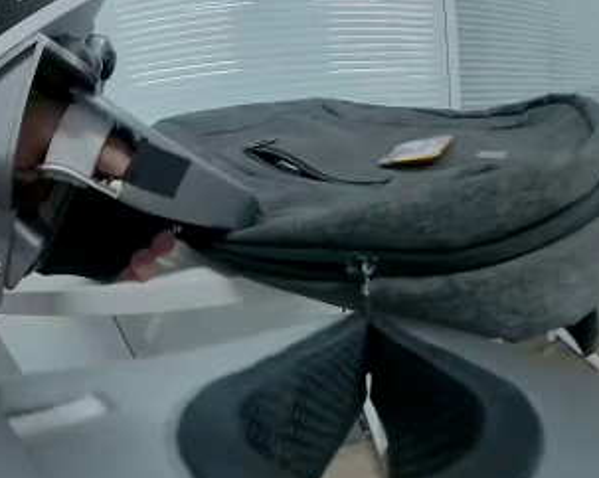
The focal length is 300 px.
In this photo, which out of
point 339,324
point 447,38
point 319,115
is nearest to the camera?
point 339,324

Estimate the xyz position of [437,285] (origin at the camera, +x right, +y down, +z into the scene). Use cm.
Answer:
(4.8, 1.8, 9.9)

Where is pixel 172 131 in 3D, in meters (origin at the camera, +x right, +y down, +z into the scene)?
(-0.134, -0.105, 0.294)

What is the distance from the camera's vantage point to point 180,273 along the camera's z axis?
171 mm

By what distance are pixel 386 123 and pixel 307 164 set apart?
0.176 meters

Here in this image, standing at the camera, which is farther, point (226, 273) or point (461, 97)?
point (461, 97)

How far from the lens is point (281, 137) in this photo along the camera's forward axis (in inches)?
12.17

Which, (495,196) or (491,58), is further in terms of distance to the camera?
(491,58)

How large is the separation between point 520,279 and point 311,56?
0.738 m

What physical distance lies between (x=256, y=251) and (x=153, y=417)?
9.5cm

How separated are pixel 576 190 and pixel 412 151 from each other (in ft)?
0.594

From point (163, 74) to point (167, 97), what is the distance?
0.060 m

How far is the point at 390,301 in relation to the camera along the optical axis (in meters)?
0.120

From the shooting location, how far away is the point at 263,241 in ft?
0.455

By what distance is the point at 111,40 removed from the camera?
62.7cm

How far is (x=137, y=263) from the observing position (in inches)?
6.32

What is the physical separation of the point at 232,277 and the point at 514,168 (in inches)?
5.69

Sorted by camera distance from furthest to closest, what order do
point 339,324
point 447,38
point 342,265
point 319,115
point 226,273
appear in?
point 447,38, point 319,115, point 226,273, point 342,265, point 339,324

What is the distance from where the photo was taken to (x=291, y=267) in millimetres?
136

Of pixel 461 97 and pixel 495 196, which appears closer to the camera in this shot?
pixel 495 196

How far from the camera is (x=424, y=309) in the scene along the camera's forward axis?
0.106m

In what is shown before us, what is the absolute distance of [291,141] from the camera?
296 millimetres

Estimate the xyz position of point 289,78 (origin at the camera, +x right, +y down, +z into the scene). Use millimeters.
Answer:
(-38, -395, 678)
